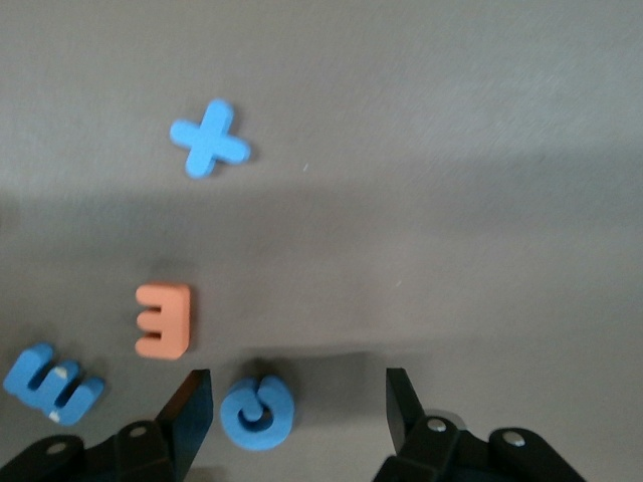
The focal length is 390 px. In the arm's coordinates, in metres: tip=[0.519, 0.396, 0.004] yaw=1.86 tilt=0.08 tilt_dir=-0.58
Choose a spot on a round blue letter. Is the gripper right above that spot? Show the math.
Round blue letter: pixel (257, 412)
Spot straight below the gripper: (300, 373)
Offset right in the picture ≈ -0.018 m
Offset up in the picture ≈ -0.015 m
Picture right, in the arm's axes = (cos(yaw), sin(yaw)) = (cos(1.86), sin(1.86)) = (-0.285, 0.958)
Picture up, in the arm's axes = (-sin(yaw), cos(yaw)) = (-0.958, -0.285)
Move = offset right × picture right + offset up × picture up = -0.018 × (-0.285, 0.958) + (-0.015) × (-0.958, -0.285) = (0.019, -0.013) m
Goal = tip + move = (0.519, 0.396) + (0.019, -0.013) = (0.538, 0.383) m
Length of the move = √(0.019² + (-0.013)²) = 0.023 m
Lined up (within 0.02 m)? 0.023 ≥ 0.02, so no
